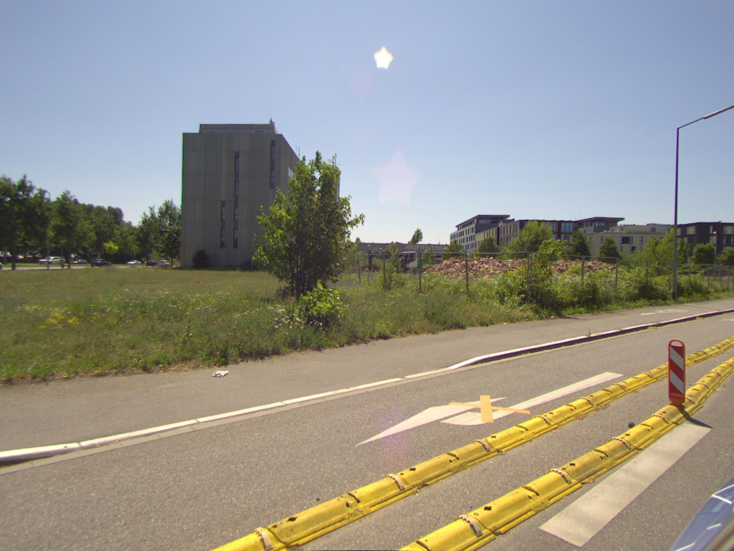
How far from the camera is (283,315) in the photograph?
873 centimetres

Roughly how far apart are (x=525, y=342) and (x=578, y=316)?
6.24 metres

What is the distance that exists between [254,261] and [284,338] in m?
8.47

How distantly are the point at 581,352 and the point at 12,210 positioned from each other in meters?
61.4

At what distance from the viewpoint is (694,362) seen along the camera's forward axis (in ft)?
25.3

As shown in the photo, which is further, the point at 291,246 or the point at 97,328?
the point at 291,246

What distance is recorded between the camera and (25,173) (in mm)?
50851

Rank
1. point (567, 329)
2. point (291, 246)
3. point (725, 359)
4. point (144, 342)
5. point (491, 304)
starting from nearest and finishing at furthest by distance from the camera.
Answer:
point (144, 342) → point (725, 359) → point (567, 329) → point (491, 304) → point (291, 246)

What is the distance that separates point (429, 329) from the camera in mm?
10285

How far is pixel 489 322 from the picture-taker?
38.4ft

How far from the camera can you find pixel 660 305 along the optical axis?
772 inches

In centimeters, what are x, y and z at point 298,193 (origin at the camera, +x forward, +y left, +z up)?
(1608, 243, 278)

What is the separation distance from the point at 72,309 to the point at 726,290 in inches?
1403

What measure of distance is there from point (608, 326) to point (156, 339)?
424 inches

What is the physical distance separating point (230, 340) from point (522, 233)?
70265 millimetres

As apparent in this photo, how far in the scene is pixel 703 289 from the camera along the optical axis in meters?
26.6

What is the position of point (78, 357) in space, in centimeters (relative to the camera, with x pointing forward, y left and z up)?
(636, 406, -111)

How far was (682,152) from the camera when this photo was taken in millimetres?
22288

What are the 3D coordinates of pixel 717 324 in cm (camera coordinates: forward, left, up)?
(1399, -1063, -142)

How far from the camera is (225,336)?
7.42m

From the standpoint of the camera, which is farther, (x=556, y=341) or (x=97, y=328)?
(x=556, y=341)

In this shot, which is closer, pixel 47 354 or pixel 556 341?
pixel 47 354

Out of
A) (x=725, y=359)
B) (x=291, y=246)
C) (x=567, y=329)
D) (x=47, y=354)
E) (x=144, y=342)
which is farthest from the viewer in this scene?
(x=291, y=246)
